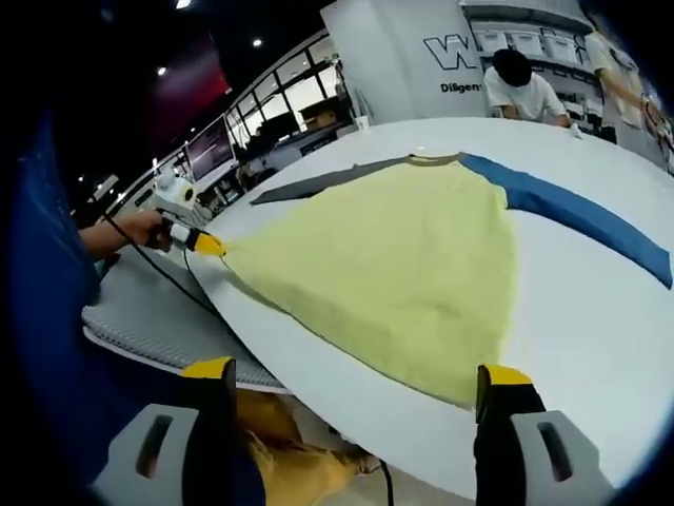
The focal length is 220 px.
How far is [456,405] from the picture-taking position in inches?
4.26

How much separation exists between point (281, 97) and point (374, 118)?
2.605m

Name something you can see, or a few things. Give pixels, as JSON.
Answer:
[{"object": "blue sleeve", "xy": [569, 211]}]

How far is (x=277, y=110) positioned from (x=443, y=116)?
11.516 ft

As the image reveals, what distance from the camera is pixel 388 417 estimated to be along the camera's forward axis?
0.390 feet

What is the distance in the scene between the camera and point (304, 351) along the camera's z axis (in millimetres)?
181

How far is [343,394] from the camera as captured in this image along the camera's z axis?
0.141m

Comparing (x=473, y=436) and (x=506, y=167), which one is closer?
(x=473, y=436)

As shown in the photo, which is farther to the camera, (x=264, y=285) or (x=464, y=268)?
(x=264, y=285)

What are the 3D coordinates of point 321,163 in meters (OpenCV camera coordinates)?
(-0.094, -0.334, 0.693)

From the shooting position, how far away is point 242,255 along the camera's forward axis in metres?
0.351

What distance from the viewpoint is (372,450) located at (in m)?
0.103

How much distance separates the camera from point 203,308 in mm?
281

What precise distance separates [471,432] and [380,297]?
137mm

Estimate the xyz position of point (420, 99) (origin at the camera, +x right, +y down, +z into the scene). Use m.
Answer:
(0.854, -1.973, 2.055)

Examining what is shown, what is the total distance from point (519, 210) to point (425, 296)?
18.6 centimetres

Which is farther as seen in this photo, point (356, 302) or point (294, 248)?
point (294, 248)

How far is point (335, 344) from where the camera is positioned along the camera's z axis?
176mm
